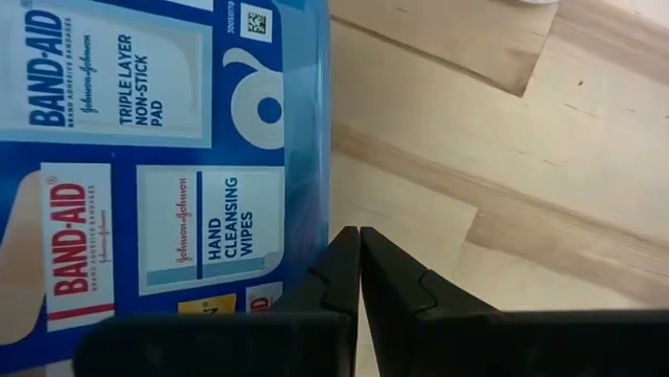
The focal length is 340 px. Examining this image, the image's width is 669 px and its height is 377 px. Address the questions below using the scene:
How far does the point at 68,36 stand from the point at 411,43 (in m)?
0.09

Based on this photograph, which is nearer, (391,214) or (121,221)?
(121,221)

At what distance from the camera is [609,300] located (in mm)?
120

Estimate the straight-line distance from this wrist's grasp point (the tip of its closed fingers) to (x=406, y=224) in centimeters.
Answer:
1.8

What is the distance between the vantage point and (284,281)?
0.09 meters

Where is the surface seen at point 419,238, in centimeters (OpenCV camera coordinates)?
(2.9, 1.7, 11.8)

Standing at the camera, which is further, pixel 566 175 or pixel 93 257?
pixel 566 175

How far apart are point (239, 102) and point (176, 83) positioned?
0.56 inches

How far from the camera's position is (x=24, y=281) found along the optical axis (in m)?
0.06

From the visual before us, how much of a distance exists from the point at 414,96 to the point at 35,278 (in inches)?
4.29

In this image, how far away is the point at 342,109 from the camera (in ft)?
0.38

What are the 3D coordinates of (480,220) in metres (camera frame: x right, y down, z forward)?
(0.050, 0.011, 0.118)

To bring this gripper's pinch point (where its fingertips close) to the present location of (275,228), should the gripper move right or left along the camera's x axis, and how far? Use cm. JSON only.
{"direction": "left", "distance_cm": 2.6}

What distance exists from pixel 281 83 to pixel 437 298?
0.06m

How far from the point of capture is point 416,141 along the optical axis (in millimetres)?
116

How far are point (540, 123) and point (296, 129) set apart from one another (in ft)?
0.28

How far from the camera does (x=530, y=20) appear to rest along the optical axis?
0.370 feet

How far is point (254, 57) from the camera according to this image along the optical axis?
0.08 metres

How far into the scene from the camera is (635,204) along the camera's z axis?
4.64 inches

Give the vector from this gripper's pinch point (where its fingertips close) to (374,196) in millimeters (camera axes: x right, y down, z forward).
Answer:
(3, -16, 8)

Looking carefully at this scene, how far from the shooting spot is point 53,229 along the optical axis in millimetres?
65

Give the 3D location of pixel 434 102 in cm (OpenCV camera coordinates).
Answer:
(3.3, -2.9, 11.5)

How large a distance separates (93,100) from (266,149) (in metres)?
0.04
